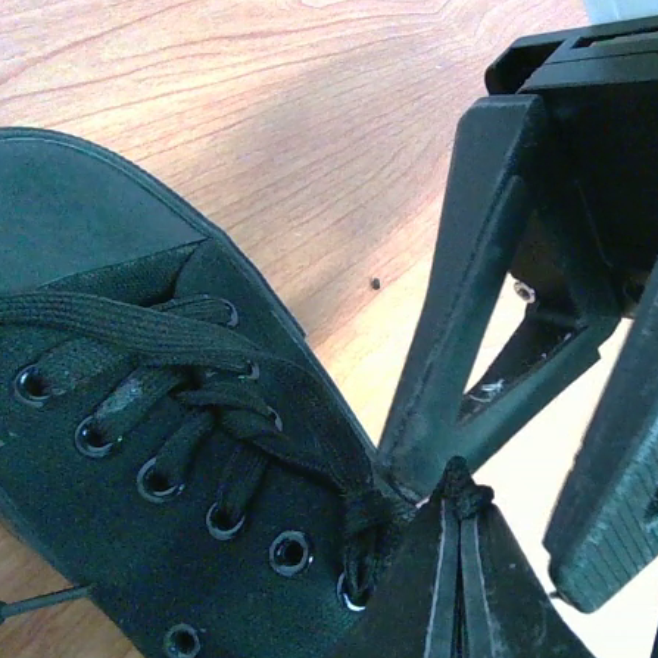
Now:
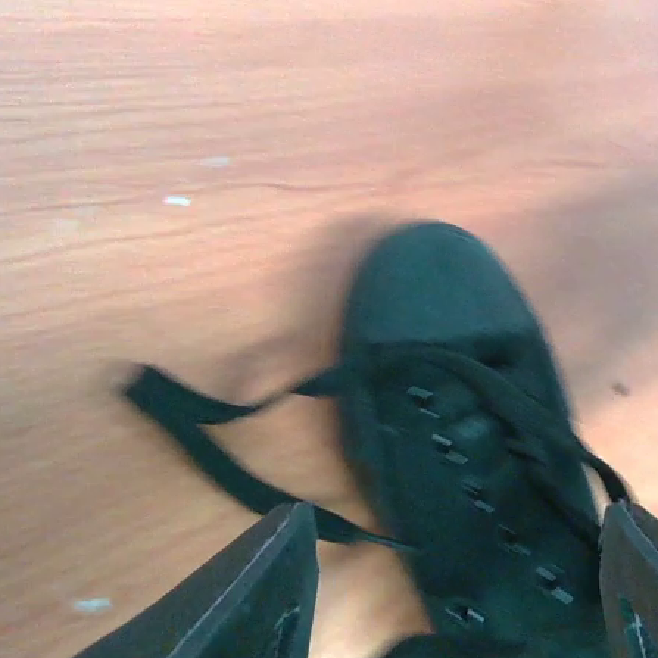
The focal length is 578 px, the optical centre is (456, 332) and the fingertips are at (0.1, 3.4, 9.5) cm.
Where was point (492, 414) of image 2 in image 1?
[152, 367]
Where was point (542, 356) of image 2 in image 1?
[232, 272]
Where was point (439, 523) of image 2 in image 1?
[112, 540]
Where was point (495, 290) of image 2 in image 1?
[128, 205]
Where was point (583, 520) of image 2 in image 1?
[320, 461]
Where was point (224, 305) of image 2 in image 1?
out of view
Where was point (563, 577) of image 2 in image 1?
[303, 542]
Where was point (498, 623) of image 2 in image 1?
[234, 636]
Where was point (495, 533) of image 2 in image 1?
[205, 522]
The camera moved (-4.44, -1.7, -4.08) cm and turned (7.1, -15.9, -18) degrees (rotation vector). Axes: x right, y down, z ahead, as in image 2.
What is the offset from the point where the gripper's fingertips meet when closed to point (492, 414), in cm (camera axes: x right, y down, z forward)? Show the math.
Match in image 1: (152, 367)
Lens distortion: small
With the camera's turn undone = (152, 367) rotated by (-7.1, 15.9, 18) degrees = (325, 368)
Parallax in x = 325 − 492 = -167 px
Pixels from centre = 325 − 456 = -131 px
Depth = (focal length × move right − pixels from centre × move ahead) ÷ parallax = (578 × (-4.44) − (-131) × (-4.08)) ÷ (-167) = (-2566.32 − 534.48) ÷ (-167) = -3100.8 ÷ (-167) = 18.6 cm
Right of the camera = (x − centre x) × depth ÷ focal length = (492 − 456) × 18.6 ÷ 578 = 1.2 cm
Down from the camera = (y − centre y) × depth ÷ focal length = (414 − 332) × 18.6 ÷ 578 = 2.6 cm
From the fingertips = (right, down, depth) − fingertips = (1.2, 2.6, 18.6) − (0.1, 3.4, 9.5) = (1.1, -0.8, 9.1) cm
Between the fingers? no
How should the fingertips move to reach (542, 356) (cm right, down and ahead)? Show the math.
Match in image 1: (232, 272)
Lens distortion: small
With the camera's turn undone = (232, 272) rotated by (-7.1, 15.9, 18) degrees = (418, 307)
Parallax in x = 418 − 542 = -124 px
Pixels from centre = 418 − 456 = -38 px
Depth = (focal length × move right − pixels from centre × move ahead) ÷ parallax = (578 × (-4.44) − (-38) × (-4.08)) ÷ (-124) = (-2566.32 − 155.04) ÷ (-124) = -2721.36 ÷ (-124) = 21.9 cm
Right of the camera = (x − centre x) × depth ÷ focal length = (542 − 456) × 21.9 ÷ 578 = 3.3 cm
Down from the camera = (y − centre y) × depth ÷ focal length = (356 − 332) × 21.9 ÷ 578 = 0.9 cm
From the fingertips = (right, down, depth) − fingertips = (3.3, 0.9, 21.9) − (0.1, 3.4, 9.5) = (3.2, -2.5, 12.4) cm
Between the fingers? no
